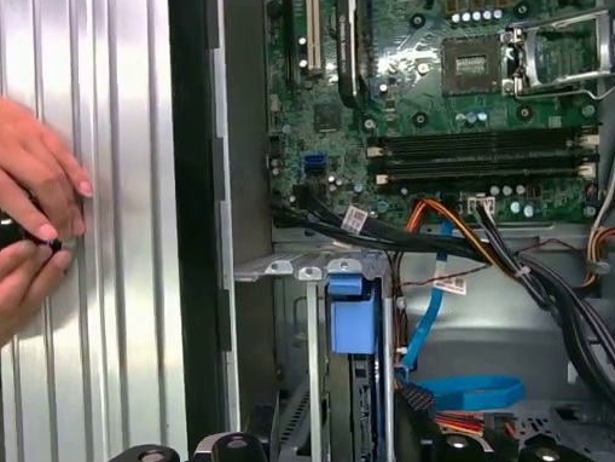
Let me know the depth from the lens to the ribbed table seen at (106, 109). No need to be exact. roughly 17 inches
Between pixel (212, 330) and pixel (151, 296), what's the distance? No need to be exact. roughly 9 inches
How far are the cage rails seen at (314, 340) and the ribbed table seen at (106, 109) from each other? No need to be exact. roughly 12 inches
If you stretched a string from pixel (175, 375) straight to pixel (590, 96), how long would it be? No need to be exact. roughly 16 inches
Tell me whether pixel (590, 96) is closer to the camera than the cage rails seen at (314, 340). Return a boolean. false
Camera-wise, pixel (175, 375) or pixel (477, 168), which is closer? pixel (477, 168)
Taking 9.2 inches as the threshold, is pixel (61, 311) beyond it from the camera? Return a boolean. true
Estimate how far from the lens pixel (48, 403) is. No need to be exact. roughly 18 inches
